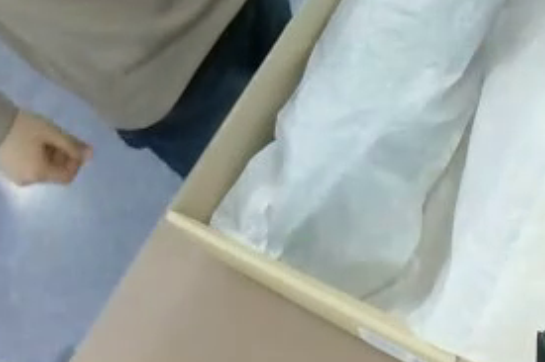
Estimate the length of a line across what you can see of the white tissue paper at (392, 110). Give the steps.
True size ≈ 12.6 cm
Opposite edges: (309, 61), (455, 148)
Size in pixels = √((455 − 309)² + (148 − 61)²) = 170 px
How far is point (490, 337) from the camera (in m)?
0.391
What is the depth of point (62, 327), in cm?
167.0
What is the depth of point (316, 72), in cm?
52.9
